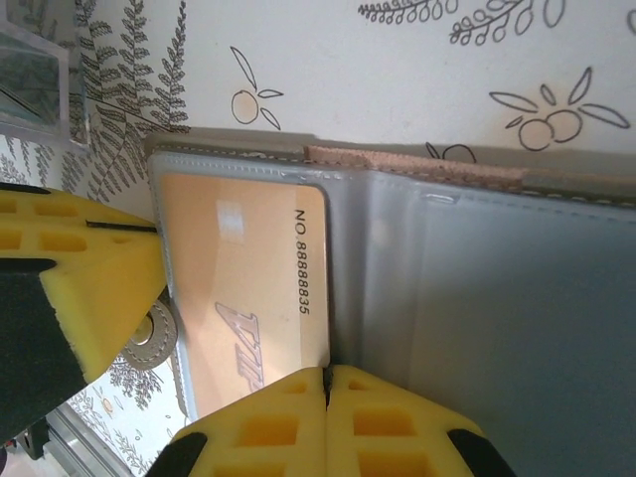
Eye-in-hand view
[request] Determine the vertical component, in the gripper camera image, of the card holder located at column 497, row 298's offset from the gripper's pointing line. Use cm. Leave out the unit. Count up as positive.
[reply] +3.2
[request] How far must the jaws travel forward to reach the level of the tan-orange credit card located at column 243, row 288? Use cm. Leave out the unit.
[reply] 1.6
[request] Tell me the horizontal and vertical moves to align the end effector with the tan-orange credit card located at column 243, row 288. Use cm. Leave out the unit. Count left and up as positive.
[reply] [+2.1, +1.8]
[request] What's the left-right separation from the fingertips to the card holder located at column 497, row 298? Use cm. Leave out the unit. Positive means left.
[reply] -3.1
